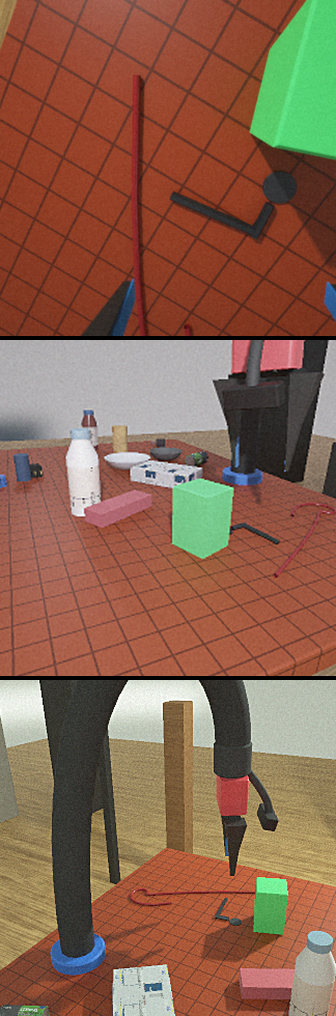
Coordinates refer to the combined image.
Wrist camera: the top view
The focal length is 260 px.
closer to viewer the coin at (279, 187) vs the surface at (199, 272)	the coin at (279, 187)
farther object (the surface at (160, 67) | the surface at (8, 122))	the surface at (8, 122)
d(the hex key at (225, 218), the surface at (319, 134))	0.106 m
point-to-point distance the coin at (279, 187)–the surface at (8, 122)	0.207 m
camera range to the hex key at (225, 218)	0.181 m
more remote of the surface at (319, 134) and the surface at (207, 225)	the surface at (207, 225)
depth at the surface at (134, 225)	0.199 m
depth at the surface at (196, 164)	0.185 m
